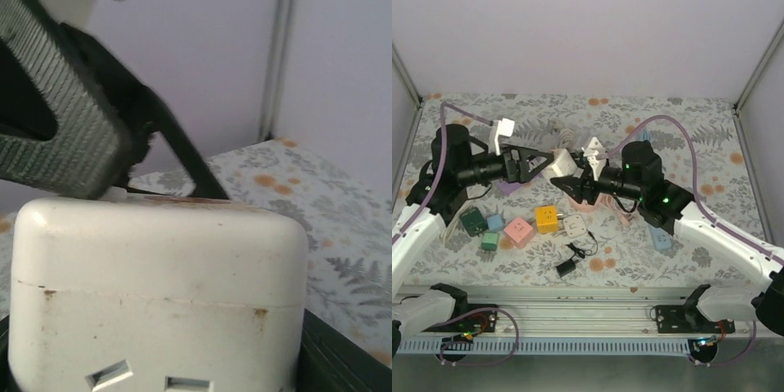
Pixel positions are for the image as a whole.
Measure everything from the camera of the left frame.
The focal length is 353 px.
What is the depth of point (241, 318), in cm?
6.2
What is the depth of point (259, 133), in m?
0.84
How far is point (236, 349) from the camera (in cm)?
6.2
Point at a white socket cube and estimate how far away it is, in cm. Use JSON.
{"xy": [159, 271], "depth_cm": 6.2}
